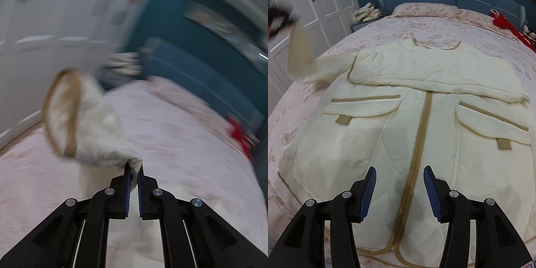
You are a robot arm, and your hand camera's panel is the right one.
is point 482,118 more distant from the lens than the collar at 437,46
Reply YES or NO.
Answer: NO
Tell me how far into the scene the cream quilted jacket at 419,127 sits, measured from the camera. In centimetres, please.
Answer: 18.3
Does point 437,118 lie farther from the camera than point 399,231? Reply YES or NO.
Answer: YES
